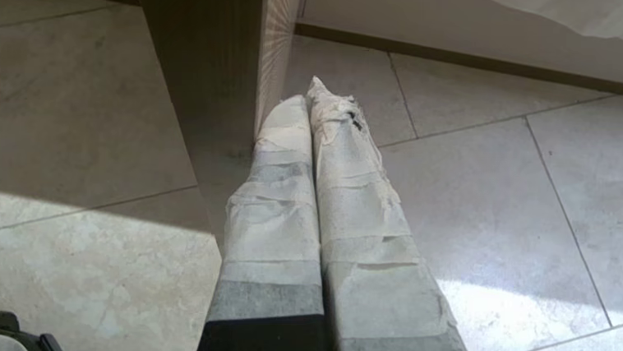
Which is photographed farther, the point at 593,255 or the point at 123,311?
the point at 593,255

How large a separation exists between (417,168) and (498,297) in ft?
0.73

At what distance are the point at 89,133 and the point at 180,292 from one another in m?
0.29

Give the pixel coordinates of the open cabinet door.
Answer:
[223, 4]

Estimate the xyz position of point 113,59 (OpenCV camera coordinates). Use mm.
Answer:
(-331, -193, 836)

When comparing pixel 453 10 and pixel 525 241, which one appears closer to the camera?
pixel 453 10

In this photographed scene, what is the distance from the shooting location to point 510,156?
87.3 cm

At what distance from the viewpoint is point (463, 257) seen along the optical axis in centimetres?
82.0

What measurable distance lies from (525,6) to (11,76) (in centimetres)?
78.2

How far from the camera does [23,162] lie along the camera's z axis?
77.1 centimetres

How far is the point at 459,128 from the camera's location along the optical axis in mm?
876

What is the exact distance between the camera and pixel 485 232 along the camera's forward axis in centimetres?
83.4

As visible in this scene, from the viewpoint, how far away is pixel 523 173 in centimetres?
86.8

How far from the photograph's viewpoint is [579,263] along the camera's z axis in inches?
33.09

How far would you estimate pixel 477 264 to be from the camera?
81.9cm

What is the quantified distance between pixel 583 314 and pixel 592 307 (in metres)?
0.02

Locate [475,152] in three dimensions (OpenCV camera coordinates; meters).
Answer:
(0.262, -0.039, 0.869)

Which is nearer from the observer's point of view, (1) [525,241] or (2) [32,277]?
(2) [32,277]
